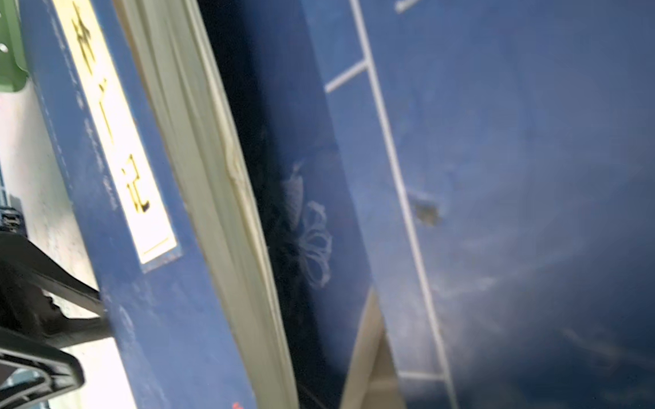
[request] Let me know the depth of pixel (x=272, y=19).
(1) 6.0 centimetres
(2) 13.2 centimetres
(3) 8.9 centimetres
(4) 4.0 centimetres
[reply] (3)
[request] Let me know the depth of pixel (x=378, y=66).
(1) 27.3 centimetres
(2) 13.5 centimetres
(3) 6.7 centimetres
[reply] (3)
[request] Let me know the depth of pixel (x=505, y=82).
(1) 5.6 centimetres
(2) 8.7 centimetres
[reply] (1)
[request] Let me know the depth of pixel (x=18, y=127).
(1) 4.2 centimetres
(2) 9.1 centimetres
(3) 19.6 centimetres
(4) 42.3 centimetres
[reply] (4)
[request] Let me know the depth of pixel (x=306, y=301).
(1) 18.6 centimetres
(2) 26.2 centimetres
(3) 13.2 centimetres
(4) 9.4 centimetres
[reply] (4)
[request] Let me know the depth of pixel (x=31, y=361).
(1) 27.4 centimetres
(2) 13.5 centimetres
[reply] (2)
